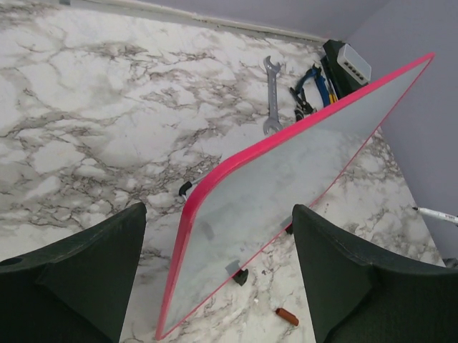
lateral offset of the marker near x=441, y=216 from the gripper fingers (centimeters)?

Right 28.5 cm

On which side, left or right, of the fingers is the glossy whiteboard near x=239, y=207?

Right

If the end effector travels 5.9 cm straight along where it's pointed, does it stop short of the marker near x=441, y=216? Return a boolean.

True

